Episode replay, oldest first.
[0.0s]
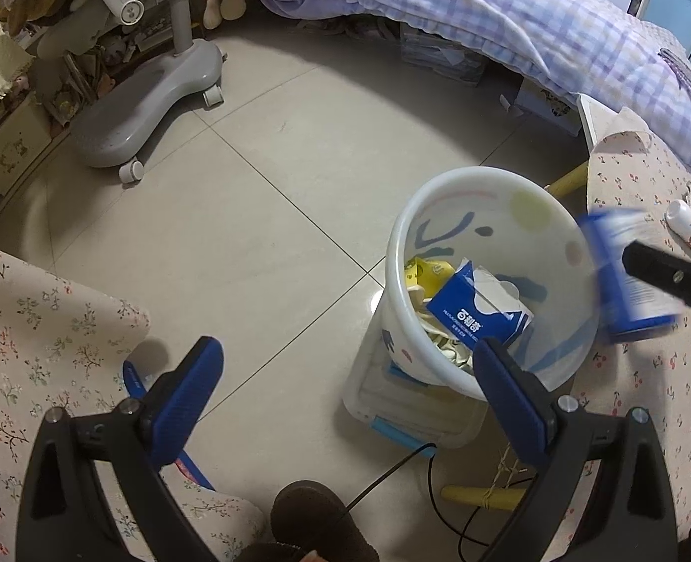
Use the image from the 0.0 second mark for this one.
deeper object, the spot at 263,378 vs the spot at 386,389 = spot at 263,378
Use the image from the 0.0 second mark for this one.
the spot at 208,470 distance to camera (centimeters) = 40.6
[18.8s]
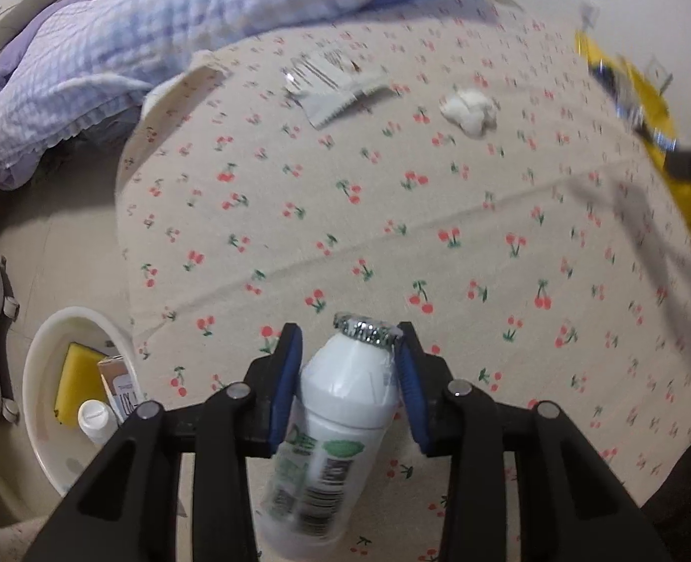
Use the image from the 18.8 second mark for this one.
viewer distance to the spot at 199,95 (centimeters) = 24.6
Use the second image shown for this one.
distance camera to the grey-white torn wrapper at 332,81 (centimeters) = 20.9
